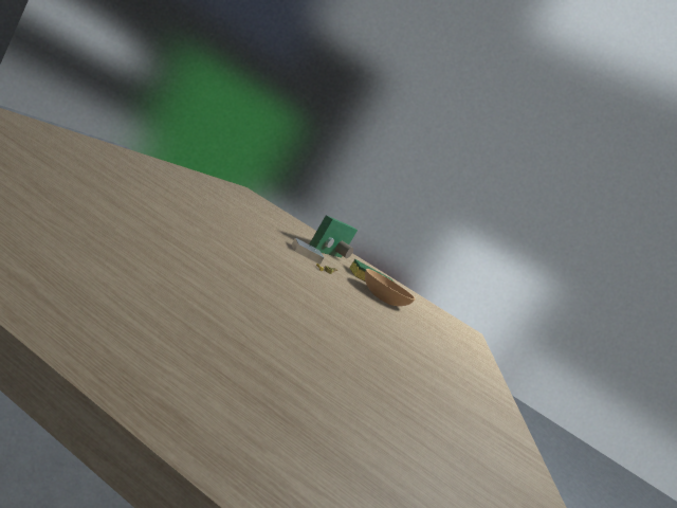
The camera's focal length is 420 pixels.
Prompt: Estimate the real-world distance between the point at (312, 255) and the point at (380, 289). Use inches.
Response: 6.0

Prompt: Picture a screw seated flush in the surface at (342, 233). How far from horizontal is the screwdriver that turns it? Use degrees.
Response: 0

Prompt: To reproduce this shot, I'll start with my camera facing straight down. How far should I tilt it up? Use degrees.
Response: 82

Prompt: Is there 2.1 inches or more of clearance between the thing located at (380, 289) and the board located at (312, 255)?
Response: Yes

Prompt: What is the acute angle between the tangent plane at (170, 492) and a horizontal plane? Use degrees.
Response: 90

